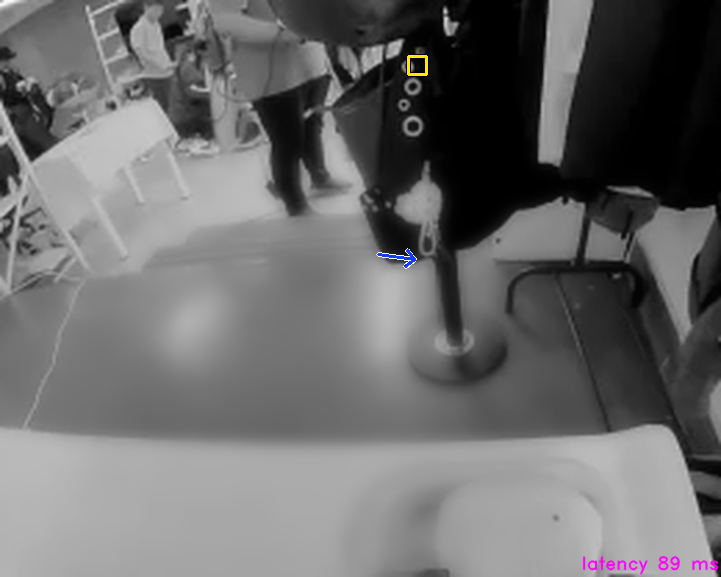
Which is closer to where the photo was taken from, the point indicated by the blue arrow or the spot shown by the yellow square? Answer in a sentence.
Of the point indicated by the blue arrow and the spot shown by the yellow square, the camera is closer to the spot shown by the yellow square.

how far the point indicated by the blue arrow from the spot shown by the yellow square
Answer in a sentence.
The distance of the point indicated by the blue arrow from the spot shown by the yellow square is about 36.3 centimetres.

